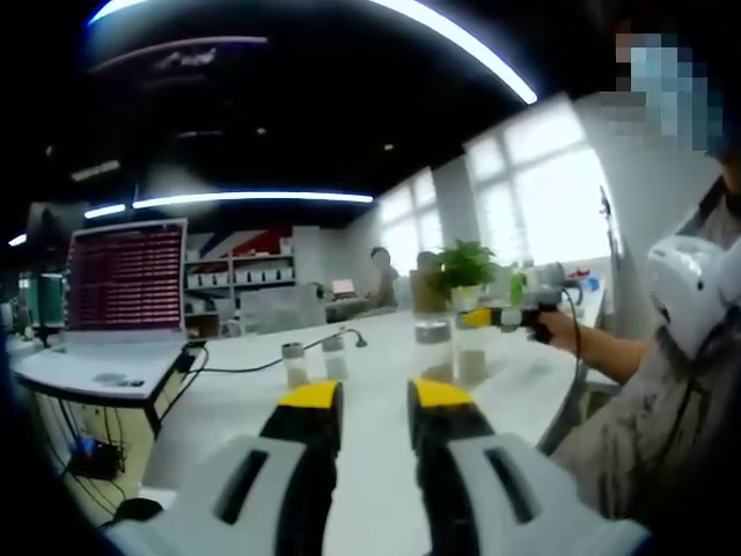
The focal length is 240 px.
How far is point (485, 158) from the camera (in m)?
2.600
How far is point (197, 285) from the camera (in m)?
3.982
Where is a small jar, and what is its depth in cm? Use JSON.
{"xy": [294, 359], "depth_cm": 42.9}
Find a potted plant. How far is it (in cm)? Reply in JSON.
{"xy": [464, 277], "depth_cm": 115.1}
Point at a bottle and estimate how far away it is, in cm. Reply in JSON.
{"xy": [433, 335], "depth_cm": 33.7}
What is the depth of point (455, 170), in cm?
305.8
